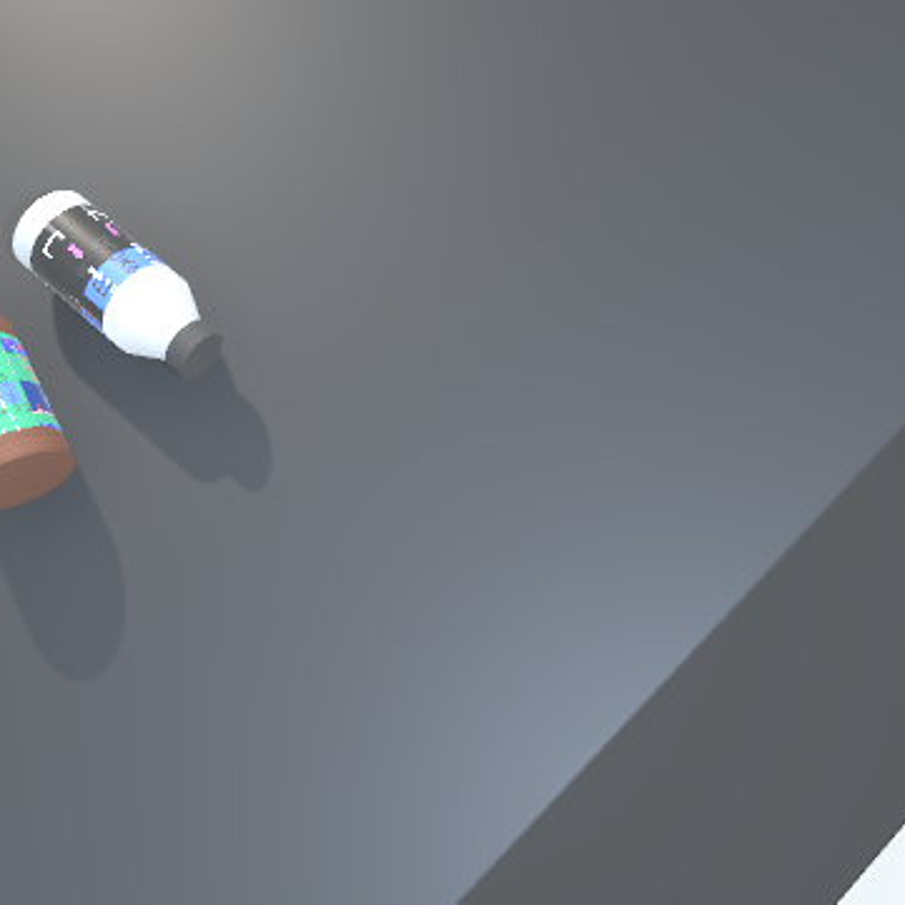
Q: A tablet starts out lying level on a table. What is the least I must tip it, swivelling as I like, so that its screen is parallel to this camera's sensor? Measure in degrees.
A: 16
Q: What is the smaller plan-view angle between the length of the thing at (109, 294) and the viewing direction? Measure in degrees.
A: 46
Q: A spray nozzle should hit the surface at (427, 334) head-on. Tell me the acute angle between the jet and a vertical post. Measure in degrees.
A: 0
